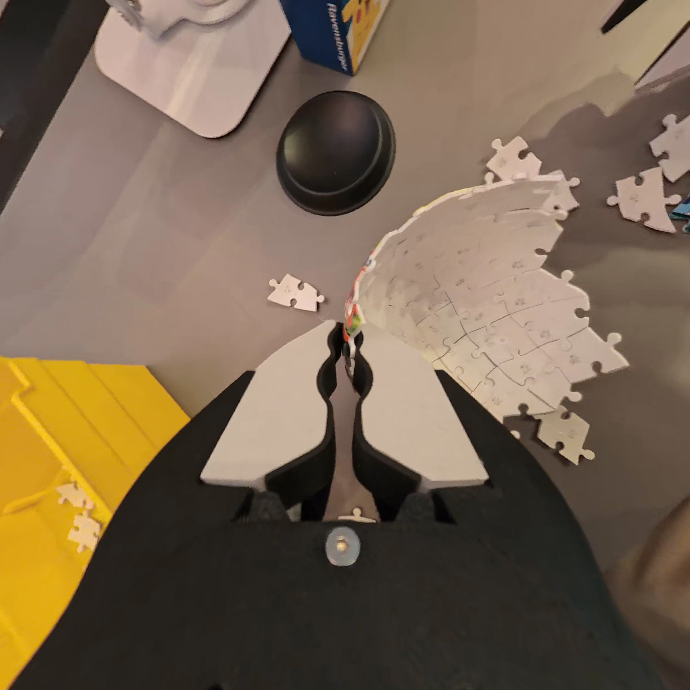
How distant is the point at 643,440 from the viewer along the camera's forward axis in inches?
7.07

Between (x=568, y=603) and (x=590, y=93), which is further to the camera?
(x=590, y=93)

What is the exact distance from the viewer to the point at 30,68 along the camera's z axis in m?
0.278

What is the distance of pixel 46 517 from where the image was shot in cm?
27.3

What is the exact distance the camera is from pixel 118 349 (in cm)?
26.0

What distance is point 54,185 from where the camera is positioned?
0.898 ft

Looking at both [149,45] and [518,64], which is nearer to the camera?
[518,64]

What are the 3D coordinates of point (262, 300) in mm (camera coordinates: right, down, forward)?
(-66, -35, 232)

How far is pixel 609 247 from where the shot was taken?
0.183 meters

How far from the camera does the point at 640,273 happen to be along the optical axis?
0.590 ft

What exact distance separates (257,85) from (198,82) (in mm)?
54

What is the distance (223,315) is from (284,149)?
0.135m

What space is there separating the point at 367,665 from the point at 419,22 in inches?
12.72

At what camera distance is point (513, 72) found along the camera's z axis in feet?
0.636

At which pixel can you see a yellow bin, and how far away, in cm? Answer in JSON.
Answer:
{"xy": [56, 448], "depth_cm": 14.4}

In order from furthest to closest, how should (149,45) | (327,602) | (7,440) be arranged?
(149,45) → (7,440) → (327,602)

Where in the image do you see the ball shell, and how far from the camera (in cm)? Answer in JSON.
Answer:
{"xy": [496, 298], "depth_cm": 17.5}

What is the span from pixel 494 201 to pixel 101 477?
0.759ft

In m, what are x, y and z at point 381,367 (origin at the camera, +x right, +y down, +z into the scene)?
(0.012, 0.007, 0.095)
